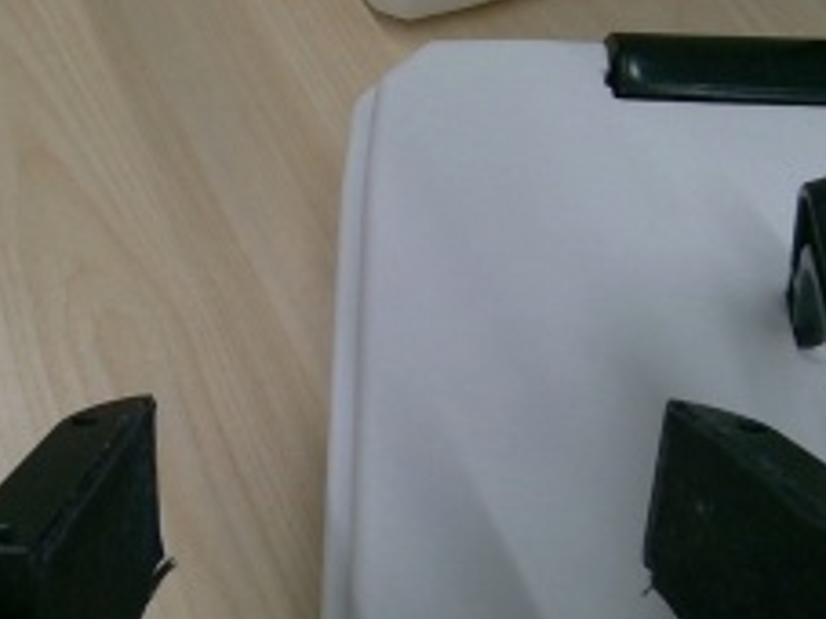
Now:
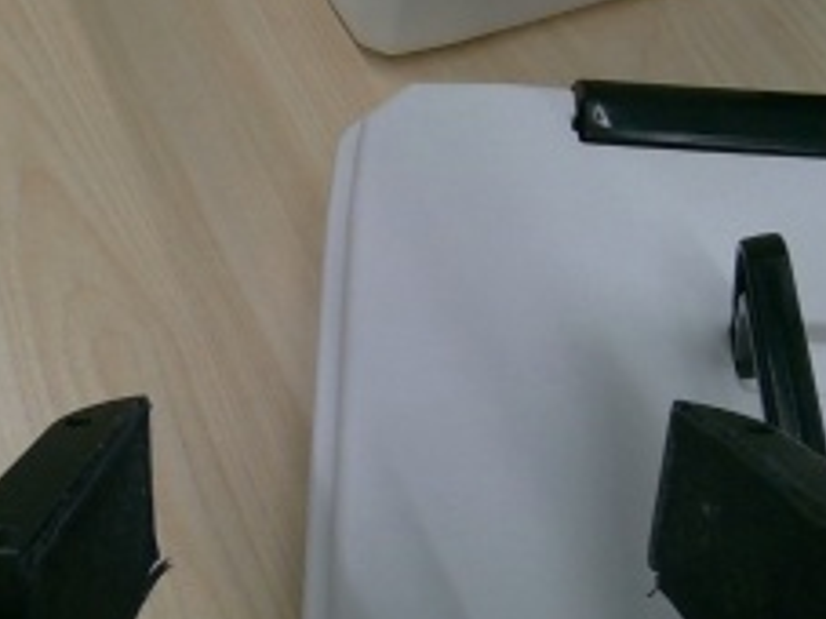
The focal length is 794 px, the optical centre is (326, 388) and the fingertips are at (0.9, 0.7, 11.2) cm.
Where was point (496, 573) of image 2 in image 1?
[527, 566]
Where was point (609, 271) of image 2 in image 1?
[650, 234]
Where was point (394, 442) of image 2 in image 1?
[414, 427]
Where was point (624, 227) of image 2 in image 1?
[665, 187]
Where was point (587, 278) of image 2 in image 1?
[625, 243]
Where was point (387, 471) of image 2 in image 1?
[406, 459]
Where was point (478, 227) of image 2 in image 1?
[505, 191]
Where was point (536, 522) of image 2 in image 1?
[569, 509]
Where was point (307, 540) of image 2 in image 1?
[324, 533]
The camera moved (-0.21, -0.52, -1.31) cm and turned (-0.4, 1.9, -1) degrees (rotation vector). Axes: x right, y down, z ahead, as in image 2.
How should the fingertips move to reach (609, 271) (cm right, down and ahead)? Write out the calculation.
Match in image 1: (650, 234)
Lens distortion: small
Corrected for the turn = (650, 234) rotated by (0.4, -1.9, 1) degrees = (623, 236)
Shift in y = 236 - 271 = -35 px
Pixels from centre = 236 - 388 = -152 px
Depth = (focal length * move down - pixels from centre * move ahead) / shift = (794 * (-0.52) - (-152) * (-1.31)) / (-35) = (-412.88 - 199.12) / (-35) = -612 / (-35) = 17.5 cm
Right of the camera = (x - centre x) * depth / focal length = (609 - 326) * 17.5 / 794 = 6.2 cm
Down from the camera = (y - centre y) * depth / focal length = (271 - 388) * 17.5 / 794 = -2.6 cm
Offset = (right, down, depth) - fingertips = (6.2, -2.6, 17.5) - (0.9, 0.7, 11.2) = (5.3, -3.3, 6.3) cm
Between the fingers? no
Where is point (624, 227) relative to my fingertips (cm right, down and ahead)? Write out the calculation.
Match in image 1: (665, 187)
Lens distortion: small
Corrected for the turn = (665, 187) rotated by (0.4, -1.9, 1) degrees = (638, 190)
Shift in y = 190 - 227 = -37 px
Pixels from centre = 190 - 388 = -198 px
Depth = (focal length * move down - pixels from centre * move ahead) / shift = (794 * (-0.52) - (-198) * (-1.31)) / (-37) = (-412.88 - 259.38) / (-37) = -672.26 / (-37) = 18.2 cm
Right of the camera = (x - centre x) * depth / focal length = (624 - 326) * 18.2 / 794 = 6.8 cm
Down from the camera = (y - centre y) * depth / focal length = (227 - 388) * 18.2 / 794 = -3.7 cm
Offset = (right, down, depth) - fingertips = (6.8, -3.7, 18.2) - (0.9, 0.7, 11.2) = (5.9, -4.4, 7.0) cm
Between the fingers? no
